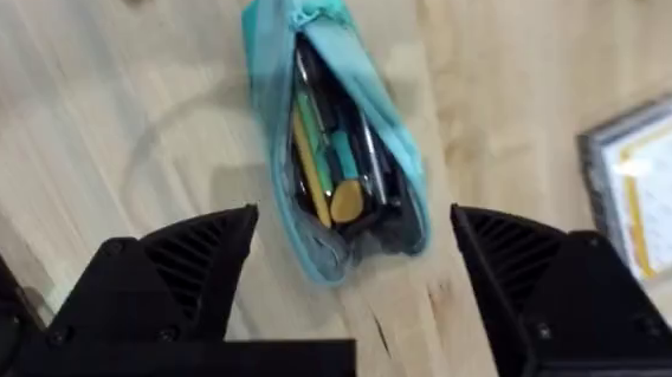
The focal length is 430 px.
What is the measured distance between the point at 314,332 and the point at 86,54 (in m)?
0.315

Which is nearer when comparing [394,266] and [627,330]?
[627,330]

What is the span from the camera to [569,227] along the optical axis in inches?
17.71

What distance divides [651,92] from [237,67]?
39.4 cm

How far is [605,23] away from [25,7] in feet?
1.534

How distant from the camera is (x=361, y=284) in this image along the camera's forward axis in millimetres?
429

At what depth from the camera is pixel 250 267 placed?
1.322ft

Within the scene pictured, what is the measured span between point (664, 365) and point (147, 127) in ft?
1.144

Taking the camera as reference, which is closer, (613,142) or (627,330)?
(627,330)

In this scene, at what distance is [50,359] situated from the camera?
107 mm

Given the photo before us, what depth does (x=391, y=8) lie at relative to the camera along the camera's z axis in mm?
347

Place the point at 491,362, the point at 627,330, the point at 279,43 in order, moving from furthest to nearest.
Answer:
the point at 491,362 > the point at 279,43 > the point at 627,330

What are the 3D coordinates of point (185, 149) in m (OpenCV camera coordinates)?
(-0.124, -0.032, 0.359)

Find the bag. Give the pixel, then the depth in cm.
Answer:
[335, 149], 34.3 cm

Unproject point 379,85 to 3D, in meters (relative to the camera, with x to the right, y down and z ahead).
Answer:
(0.028, -0.066, 0.277)

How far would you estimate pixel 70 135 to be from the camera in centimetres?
34.2

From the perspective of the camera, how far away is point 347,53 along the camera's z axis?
0.262m

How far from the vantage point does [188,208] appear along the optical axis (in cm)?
37.5
